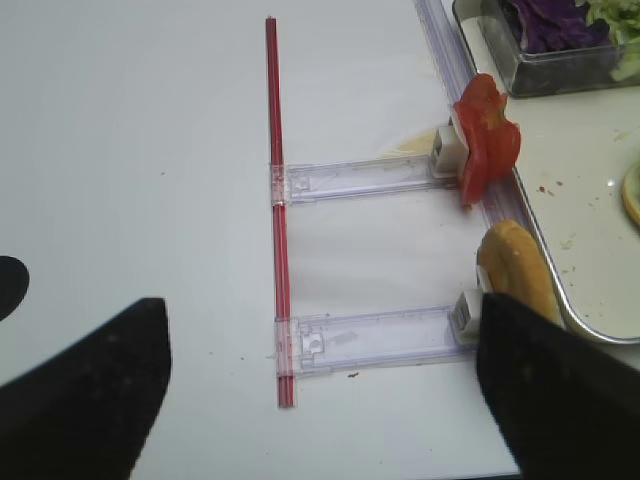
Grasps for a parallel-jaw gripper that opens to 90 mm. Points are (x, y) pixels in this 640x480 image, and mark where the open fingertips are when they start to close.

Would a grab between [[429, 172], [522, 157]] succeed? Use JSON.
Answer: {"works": true}

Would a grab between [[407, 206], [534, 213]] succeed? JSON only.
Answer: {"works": false, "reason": "slips"}

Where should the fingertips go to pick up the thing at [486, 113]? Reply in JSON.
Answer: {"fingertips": [[416, 147], [523, 143]]}

